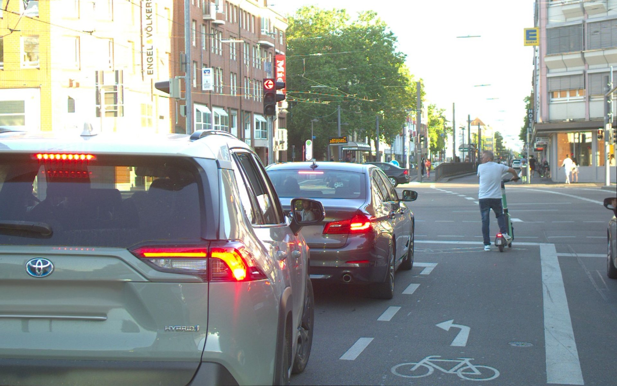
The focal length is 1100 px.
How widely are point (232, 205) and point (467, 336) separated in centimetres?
557

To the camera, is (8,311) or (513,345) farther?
(513,345)

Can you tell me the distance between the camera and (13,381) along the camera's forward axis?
429cm

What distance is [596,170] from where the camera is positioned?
6766 centimetres

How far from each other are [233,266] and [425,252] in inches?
531

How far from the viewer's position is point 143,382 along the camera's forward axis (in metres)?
4.26

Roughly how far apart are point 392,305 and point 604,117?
2254 inches

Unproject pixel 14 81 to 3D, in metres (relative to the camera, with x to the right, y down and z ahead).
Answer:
(-18.55, -6.80, 70.10)

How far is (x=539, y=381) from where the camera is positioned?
308 inches

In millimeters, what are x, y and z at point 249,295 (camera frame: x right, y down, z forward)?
(-228, 424, 4415)

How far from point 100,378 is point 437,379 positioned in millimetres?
4100

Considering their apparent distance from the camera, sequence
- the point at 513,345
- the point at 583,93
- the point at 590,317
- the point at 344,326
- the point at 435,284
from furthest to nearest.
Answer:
the point at 583,93
the point at 435,284
the point at 590,317
the point at 344,326
the point at 513,345

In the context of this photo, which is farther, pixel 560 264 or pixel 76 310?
pixel 560 264

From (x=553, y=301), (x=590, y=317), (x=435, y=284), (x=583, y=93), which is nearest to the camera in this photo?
(x=590, y=317)

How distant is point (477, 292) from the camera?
12.9 m

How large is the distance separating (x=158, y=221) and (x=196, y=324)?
2.16 ft

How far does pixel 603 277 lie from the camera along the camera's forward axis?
1446cm

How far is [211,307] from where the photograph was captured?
4.30 meters

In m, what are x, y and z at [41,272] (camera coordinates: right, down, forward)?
(-1.03, 0.32, 4.27)

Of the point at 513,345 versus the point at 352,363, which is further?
the point at 513,345

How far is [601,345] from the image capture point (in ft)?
30.9

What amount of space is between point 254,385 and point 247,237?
61 cm

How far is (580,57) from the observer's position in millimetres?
67198
